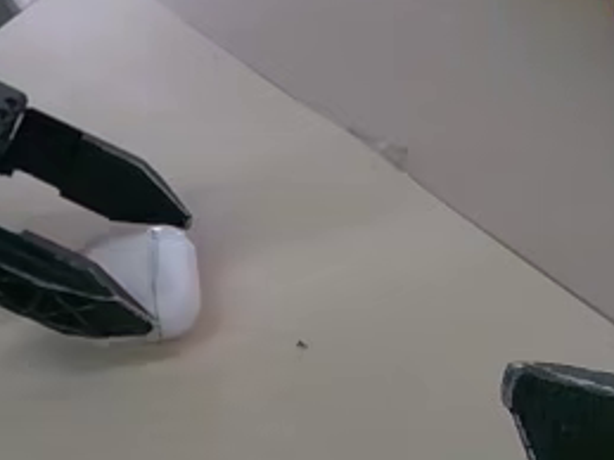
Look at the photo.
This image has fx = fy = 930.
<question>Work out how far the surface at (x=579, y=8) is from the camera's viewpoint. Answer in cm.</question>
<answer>51.1 centimetres</answer>
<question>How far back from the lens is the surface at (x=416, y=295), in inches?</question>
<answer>12.5 inches</answer>
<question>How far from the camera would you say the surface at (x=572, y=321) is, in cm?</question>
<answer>30.2 centimetres</answer>
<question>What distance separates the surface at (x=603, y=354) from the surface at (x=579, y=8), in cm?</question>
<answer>27.3 centimetres</answer>
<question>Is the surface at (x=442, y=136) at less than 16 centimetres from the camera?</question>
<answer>No</answer>
